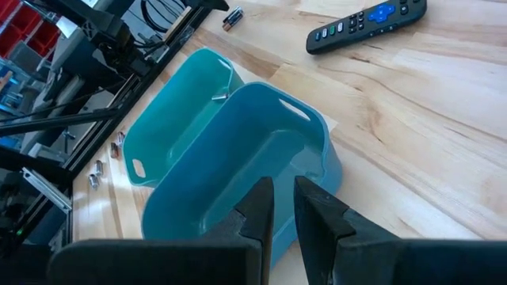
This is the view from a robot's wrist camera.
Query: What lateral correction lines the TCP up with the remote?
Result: Right 145 mm
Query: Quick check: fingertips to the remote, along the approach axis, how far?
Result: 223 mm
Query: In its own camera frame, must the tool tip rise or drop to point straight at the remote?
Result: Up
